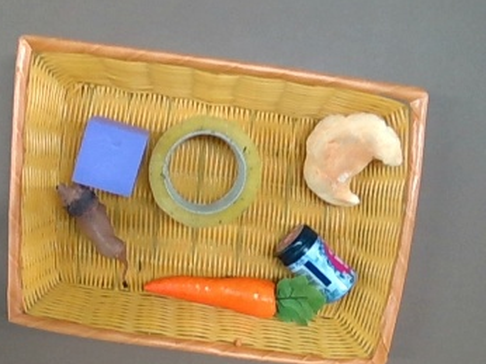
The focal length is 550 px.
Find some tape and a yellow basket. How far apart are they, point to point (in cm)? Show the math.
Tape: pixel (200, 215), depth ≈ 55.3 cm
Yellow basket: pixel (68, 290), depth ≈ 59.2 cm
Gap across the image ≈ 16.3 cm
Depth gap = 59.2 - 55.3 = 3.9 cm
Total distance = √(gap across the image² + depth gap²) = √(16.3² + 3.9²) = 16.8 cm
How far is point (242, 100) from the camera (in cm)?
55.6
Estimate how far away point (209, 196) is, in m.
0.59
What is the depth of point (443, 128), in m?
0.58
